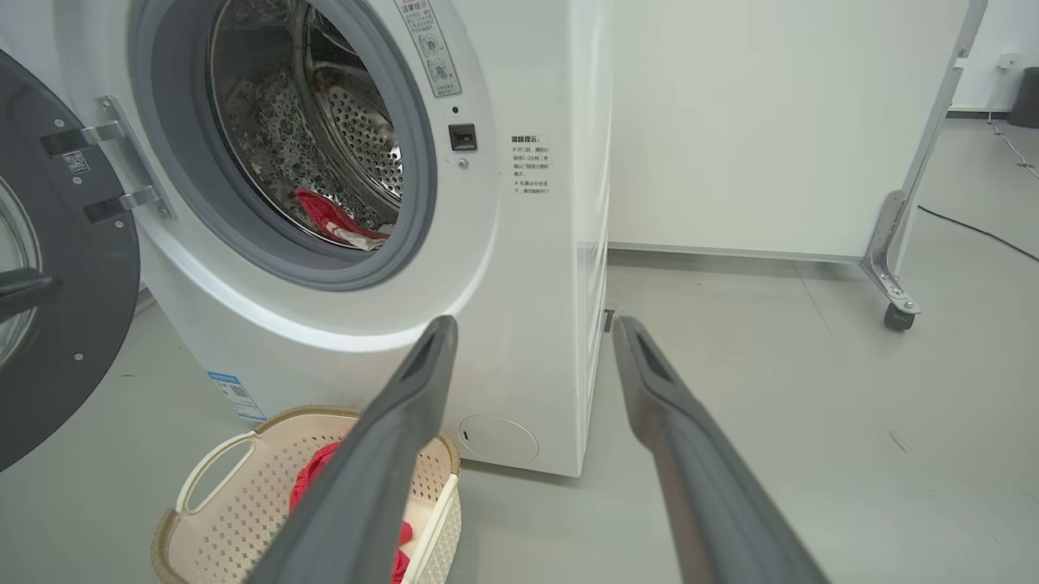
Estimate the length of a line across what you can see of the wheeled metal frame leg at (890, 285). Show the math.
True span ≈ 22.7 cm
Opposite edges: (881, 210), (896, 329)
Apparent span = √((896 - 881)² + (329 - 210)²) = 120 px
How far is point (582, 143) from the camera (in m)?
0.298
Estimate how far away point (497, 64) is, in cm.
25.4
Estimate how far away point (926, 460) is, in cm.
50.2
